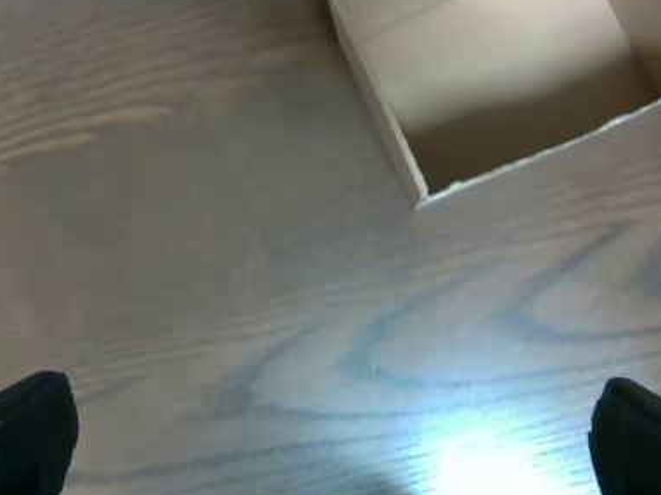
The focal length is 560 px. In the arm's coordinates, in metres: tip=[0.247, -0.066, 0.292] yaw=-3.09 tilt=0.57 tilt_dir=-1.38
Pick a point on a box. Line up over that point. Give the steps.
Box: at (539, 14)
Spot straight below the gripper: (365, 301)
Offset right in the picture ≈ 0.124 m
Offset up in the picture ≈ 0.204 m
Picture right, in the arm's axes = (cos(yaw), sin(yaw)) = (cos(-3.09), sin(-3.09)) = (-0.999, -0.052)
Picture up, in the arm's axes = (-sin(yaw), cos(yaw)) = (0.052, -0.999)
Move = offset right × picture right + offset up × picture up = 0.124 × (-0.999, -0.052) + 0.204 × (0.052, -0.999) = (-0.113, -0.210) m
Goal = tip + move = (0.247, -0.066) + (-0.113, -0.210) = (0.134, -0.276) m
Distance to move = √((-0.113)² + (-0.210)²) = 0.238 m
Lined up before moving (within 0.02 m)? 0.238 ≥ 0.02, so no
